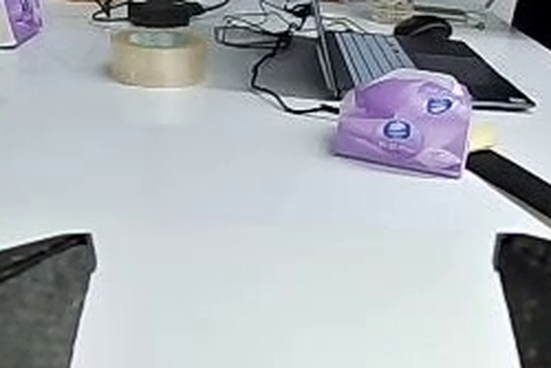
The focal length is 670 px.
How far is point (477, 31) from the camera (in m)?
1.157
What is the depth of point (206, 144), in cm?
61.4
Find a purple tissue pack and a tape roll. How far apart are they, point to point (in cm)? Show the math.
Purple tissue pack: pixel (406, 120), depth: about 57.0 cm
Tape roll: pixel (146, 56), depth: about 73.4 cm
Gap across the image: about 27.8 cm
Depth gap = 73.4 - 57.0 = 16.4 cm
Total distance = sqrt(gap across the image^2 + depth gap^2) = sqrt(27.8^2 + 16.4^2) = 32.3 cm
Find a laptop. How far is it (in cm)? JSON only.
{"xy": [358, 60], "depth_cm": 86.9}
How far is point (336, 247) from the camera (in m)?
0.461
